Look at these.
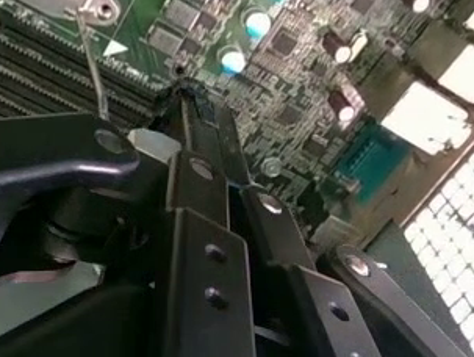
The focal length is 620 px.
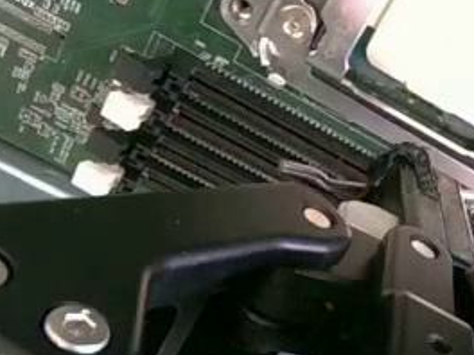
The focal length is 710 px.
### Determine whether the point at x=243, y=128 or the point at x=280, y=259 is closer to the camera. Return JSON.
{"value": "point at x=280, y=259"}

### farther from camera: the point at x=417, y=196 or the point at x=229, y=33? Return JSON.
{"value": "point at x=229, y=33"}

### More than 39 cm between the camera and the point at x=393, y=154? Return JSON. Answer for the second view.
{"value": false}

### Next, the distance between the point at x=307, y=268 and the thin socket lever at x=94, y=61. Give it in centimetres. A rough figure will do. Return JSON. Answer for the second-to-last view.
{"value_cm": 13}

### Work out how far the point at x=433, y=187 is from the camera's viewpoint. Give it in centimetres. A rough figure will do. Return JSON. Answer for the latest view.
{"value_cm": 15}

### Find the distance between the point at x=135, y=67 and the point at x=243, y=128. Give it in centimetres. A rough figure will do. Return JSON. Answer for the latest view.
{"value_cm": 3}

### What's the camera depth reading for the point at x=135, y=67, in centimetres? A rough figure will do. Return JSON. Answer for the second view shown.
{"value_cm": 17}

